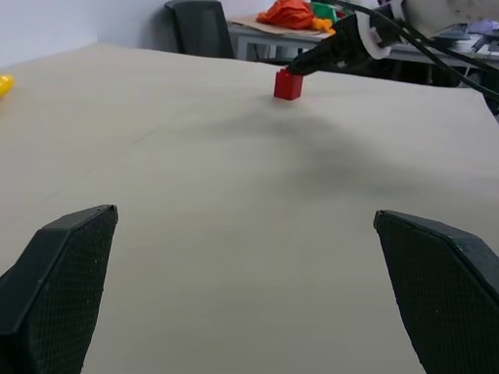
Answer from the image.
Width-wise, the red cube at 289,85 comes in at 40 millimetres.
